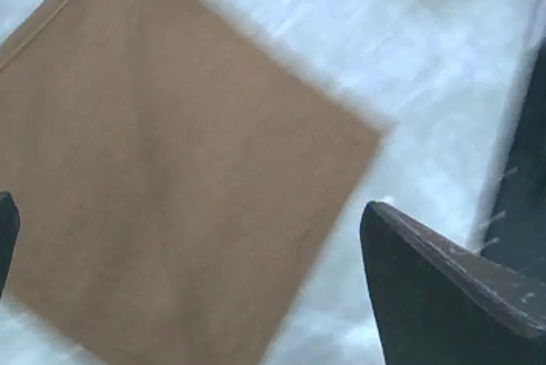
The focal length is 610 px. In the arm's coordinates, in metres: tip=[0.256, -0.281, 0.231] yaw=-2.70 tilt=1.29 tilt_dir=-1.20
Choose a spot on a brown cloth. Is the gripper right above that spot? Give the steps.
Brown cloth: pixel (182, 176)
Going straight down, the gripper lands at: (111, 316)
Error right in the picture ≈ 0.038 m
Error up in the picture ≈ 0.088 m
Picture right, in the arm's axes = (cos(yaw), sin(yaw)) = (cos(-2.70), sin(-2.70)) = (-0.904, -0.427)
Picture up, in the arm's axes = (-sin(yaw), cos(yaw)) = (0.427, -0.904)
Move = error right × picture right + error up × picture up = 0.038 × (-0.904, -0.427) + 0.088 × (0.427, -0.904) = (0.003, -0.096) m
New position = tip + move = (0.256, -0.281) + (0.003, -0.096) = (0.259, -0.377) m
Length of the move = √(0.003² + (-0.096)²) = 0.096 m
Lined up (within 0.02 m)? 0.096 ≥ 0.02, so no
